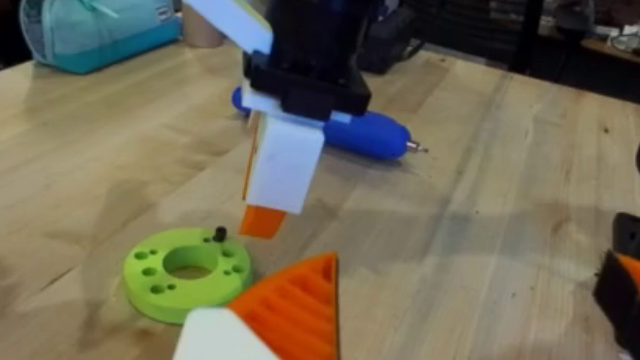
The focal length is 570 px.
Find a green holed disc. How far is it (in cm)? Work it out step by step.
Position in the image: (179, 251)
Opposite edges: (128, 296), (242, 246)
Apparent span = sqrt((242 - 128)^2 + (296 - 246)^2) = 124 px
Real span: about 9.0 cm
Distance = focal length * real span / apparent span = 570 * 9.0 / 124 = 41.4 cm
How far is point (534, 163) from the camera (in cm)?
66.3
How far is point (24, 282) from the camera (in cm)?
39.6
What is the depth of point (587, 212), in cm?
58.3
